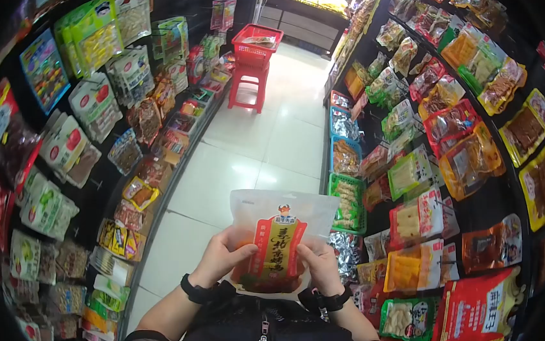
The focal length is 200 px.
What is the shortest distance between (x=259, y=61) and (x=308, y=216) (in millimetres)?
1289

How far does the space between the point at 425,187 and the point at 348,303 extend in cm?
67.1

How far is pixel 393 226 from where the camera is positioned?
677 millimetres

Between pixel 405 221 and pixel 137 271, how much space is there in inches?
54.28

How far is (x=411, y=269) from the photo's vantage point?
1.604ft

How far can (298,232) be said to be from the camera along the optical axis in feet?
1.065

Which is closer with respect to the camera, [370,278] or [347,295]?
[347,295]

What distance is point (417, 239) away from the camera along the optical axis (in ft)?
1.769

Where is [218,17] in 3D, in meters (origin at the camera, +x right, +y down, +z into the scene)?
(-0.407, -1.140, 1.106)

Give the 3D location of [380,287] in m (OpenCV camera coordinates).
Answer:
(0.462, 0.505, 0.642)

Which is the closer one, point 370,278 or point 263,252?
point 263,252

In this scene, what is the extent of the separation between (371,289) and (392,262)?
200 millimetres

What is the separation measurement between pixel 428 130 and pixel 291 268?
0.707 meters

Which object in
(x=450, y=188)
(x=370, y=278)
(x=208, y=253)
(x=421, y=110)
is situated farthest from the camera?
(x=370, y=278)

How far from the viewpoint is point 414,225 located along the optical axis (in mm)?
563

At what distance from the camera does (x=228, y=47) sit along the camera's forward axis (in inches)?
65.00

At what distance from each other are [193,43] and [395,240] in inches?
72.86

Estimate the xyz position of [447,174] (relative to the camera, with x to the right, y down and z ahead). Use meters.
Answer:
(0.596, 0.018, 0.473)

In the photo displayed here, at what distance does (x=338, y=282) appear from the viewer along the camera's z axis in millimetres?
304

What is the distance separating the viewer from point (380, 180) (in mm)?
1030

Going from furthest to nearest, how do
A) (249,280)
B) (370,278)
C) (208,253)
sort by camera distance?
(370,278) > (249,280) > (208,253)

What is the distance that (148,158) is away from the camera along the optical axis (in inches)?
41.95

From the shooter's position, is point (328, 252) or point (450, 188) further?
point (450, 188)
